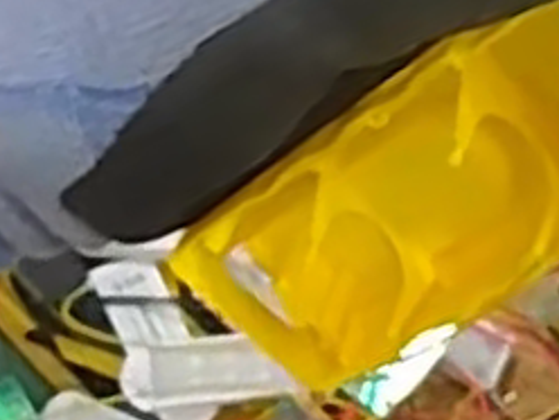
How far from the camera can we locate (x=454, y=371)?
0.451 m

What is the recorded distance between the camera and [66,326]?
0.442 meters

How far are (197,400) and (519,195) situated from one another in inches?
7.83

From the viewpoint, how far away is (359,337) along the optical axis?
0.282m

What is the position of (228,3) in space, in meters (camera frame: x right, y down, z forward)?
(-0.007, -0.030, 0.216)

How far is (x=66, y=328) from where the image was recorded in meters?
0.442

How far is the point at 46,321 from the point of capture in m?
0.445

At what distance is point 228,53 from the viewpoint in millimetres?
216

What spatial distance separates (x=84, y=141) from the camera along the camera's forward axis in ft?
0.761

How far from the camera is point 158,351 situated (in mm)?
438

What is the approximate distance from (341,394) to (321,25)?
9.37 inches

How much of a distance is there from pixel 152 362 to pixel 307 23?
239 mm

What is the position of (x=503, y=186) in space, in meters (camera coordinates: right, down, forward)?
(0.039, -0.004, 0.258)

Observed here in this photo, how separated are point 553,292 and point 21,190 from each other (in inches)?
9.40

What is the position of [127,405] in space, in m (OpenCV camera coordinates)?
(-0.045, 0.058, 0.434)

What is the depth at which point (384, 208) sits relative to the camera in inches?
10.41

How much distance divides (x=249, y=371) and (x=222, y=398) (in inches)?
0.45

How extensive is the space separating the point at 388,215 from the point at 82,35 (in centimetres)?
6.8
